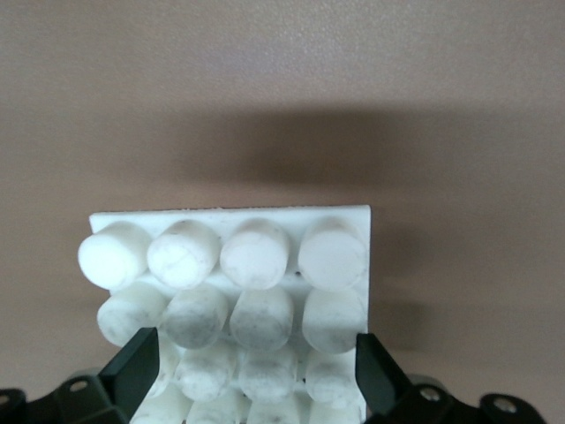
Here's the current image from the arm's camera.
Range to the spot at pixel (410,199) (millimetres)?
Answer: ~143 millimetres
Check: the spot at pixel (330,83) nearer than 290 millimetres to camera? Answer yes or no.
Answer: yes
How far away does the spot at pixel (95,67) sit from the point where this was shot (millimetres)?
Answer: ~141 millimetres
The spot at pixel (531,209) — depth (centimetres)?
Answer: ~13.8 centimetres
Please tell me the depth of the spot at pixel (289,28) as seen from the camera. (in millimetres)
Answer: ~127 millimetres
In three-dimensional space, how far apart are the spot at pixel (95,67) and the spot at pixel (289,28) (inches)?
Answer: ~3.2 inches
